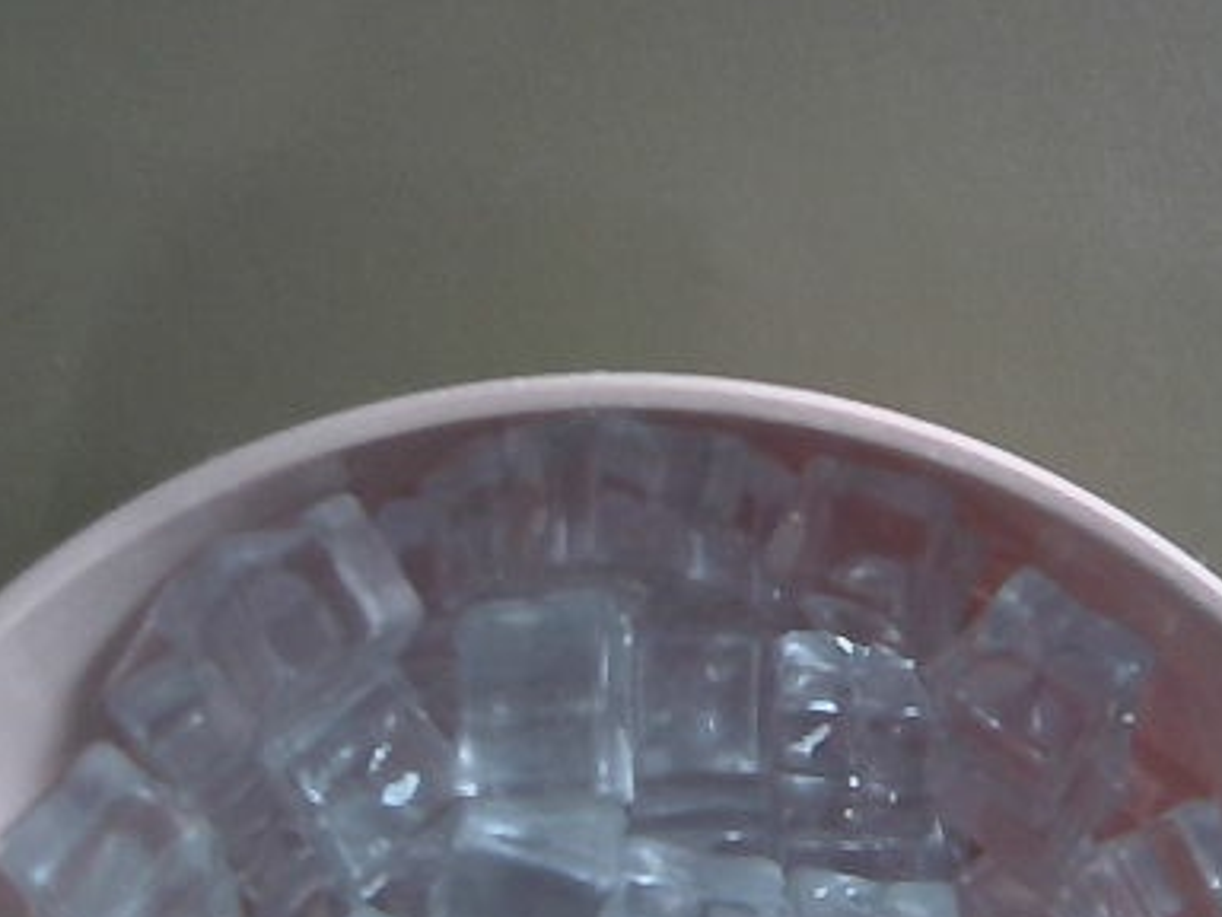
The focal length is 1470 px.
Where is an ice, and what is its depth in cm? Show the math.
Position in the image: (545, 695)
Edge pixels: (545, 597), (545, 794)
Apparent span = 794 - 597 = 197 px
Real span: about 2.6 cm
Distance = focal length * real span / apparent span = 1470 * 2.6 / 197 = 19.4 cm
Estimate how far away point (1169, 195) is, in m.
0.250
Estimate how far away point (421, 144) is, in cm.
25.0
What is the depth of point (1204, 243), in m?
0.250
